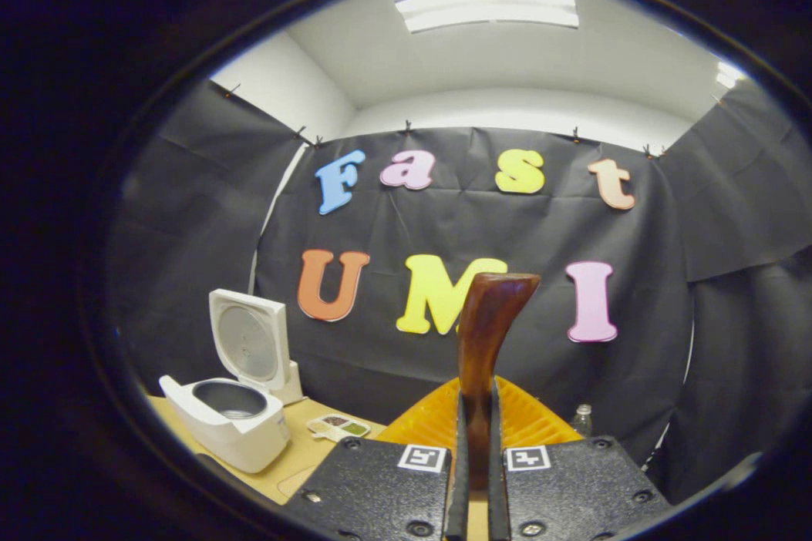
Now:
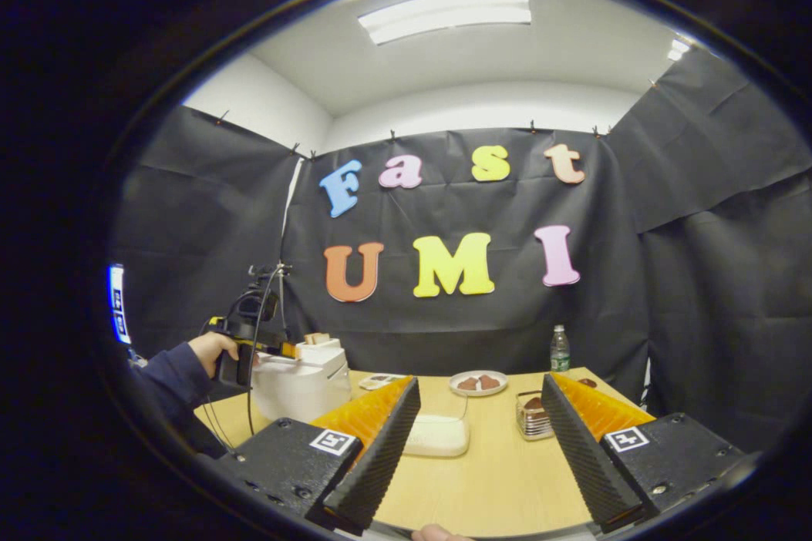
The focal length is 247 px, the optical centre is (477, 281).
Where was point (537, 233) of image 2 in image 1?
[569, 270]
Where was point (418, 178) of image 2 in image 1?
[427, 179]
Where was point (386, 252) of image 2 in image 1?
[372, 266]
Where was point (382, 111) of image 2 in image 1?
[409, 106]
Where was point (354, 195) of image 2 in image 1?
[349, 190]
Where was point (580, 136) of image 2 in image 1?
[630, 153]
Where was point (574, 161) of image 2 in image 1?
[623, 182]
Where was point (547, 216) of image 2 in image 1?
[584, 248]
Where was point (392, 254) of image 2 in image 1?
[378, 270]
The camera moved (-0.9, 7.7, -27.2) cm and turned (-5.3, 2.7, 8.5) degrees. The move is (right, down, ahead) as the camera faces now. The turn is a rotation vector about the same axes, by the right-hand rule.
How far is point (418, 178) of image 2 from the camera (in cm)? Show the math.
In image 1: (427, 179)
Lens distortion: too large to triangulate
Estimated depth: about 113.4 cm
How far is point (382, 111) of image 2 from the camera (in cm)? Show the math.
In image 1: (409, 106)
Lens distortion: too large to triangulate
Estimated depth: about 146.6 cm
